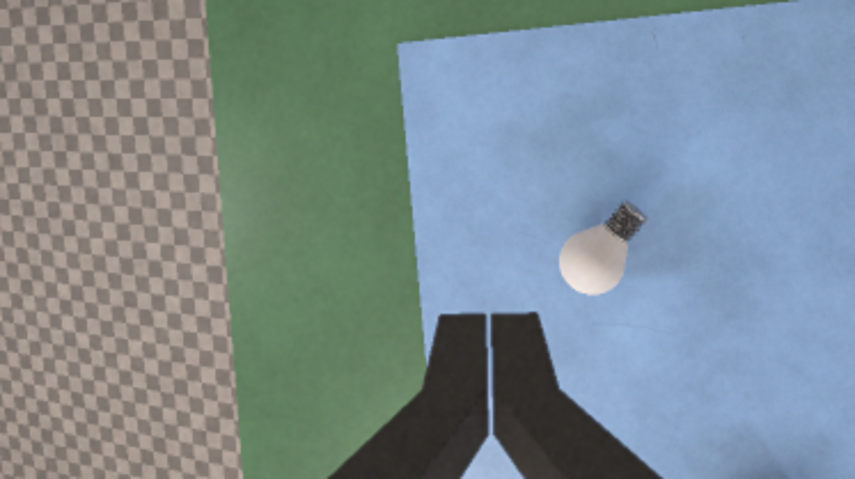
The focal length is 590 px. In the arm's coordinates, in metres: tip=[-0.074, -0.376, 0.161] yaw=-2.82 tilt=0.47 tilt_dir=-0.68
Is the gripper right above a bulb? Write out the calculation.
Bulb: pixel (601, 250)
Where the gripper would land: (593, 172)
Offset right in the image ≈ 0.007 m
Offset up in the image ≈ -0.037 m
Image right, in the arm's axes = (cos(yaw), sin(yaw)) = (cos(-2.82), sin(-2.82)) = (-0.949, -0.316)
Image up, in the arm's axes = (-sin(yaw), cos(yaw)) = (0.316, -0.949)
Move = offset right × image right + offset up × image up = 0.007 × (-0.949, -0.316) + (-0.037) × (0.316, -0.949) = (-0.018, 0.033) m
Target = tip + move = (-0.074, -0.376) + (-0.018, 0.033) = (-0.092, -0.343) m
Distance to move = √((-0.018)² + 0.033²) = 0.038 m
Lined up (within 0.02 m)? 0.038 ≥ 0.02, so no
